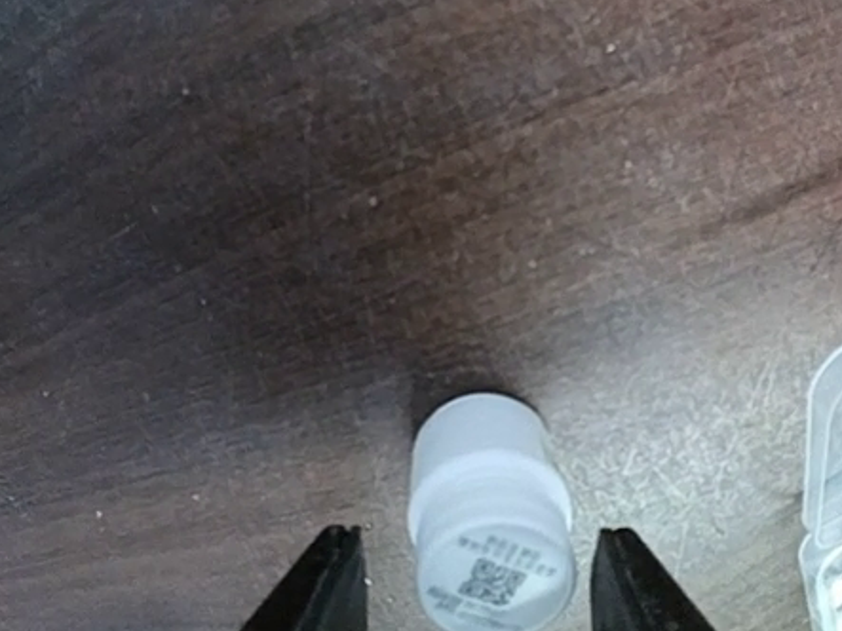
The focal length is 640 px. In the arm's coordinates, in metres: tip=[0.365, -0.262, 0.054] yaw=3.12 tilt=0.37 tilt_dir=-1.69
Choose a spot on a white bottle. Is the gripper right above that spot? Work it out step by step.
White bottle: pixel (487, 493)
Going straight down, the gripper lands at: (480, 559)
Gap right in the image ≈ 0.001 m
Gap up in the image ≈ 0.012 m
Image right, in the arm's axes = (cos(yaw), sin(yaw)) = (cos(3.12), sin(3.12)) = (-1.000, 0.022)
Image up, in the arm's axes = (-sin(yaw), cos(yaw)) = (-0.022, -1.000)
Move = gap right · image right + gap up · image up = 0.001 · (-1.000, 0.022) + 0.012 · (-0.022, -1.000) = (-0.001, -0.012) m
Goal = tip + move = (0.365, -0.262) + (-0.001, -0.012) = (0.364, -0.274) m
Distance to move = √((-0.001)² + (-0.012)²) = 0.012 m
Lined up (within 0.02 m)? 0.012 < 0.02, so yes
